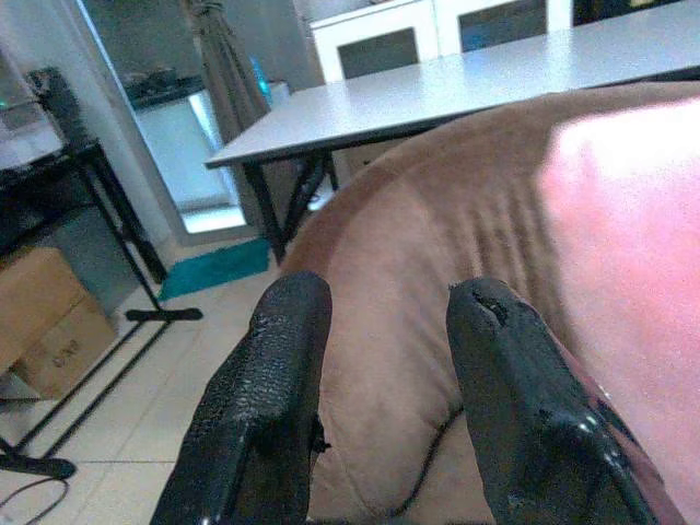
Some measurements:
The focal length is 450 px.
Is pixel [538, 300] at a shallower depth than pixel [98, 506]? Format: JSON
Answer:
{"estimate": true}
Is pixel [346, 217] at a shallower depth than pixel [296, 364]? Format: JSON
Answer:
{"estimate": false}
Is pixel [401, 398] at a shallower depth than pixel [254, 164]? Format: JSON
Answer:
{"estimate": true}
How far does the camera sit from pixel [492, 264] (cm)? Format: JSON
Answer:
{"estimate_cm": 59.9}
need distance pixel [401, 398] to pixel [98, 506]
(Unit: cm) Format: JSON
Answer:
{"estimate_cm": 95.5}
